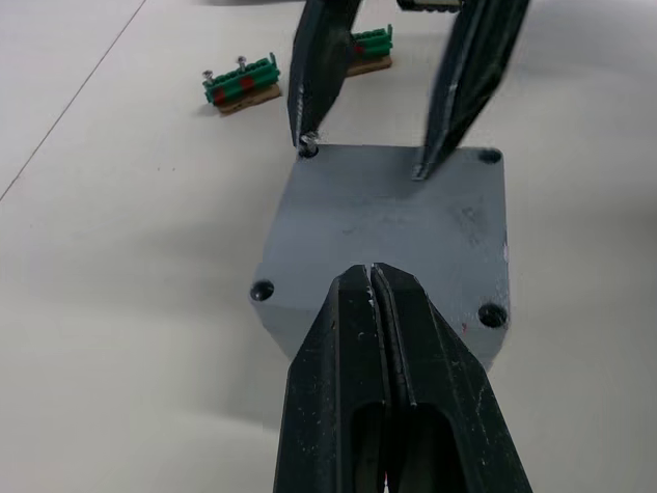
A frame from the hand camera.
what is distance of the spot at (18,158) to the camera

Approximately 9.5 in.

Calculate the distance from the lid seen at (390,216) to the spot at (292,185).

That's roughly 1.4 in.

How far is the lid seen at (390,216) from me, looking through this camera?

The depth is 5.0 in.

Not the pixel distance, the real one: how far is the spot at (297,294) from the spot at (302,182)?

Roughly 1.7 in in a straight line.

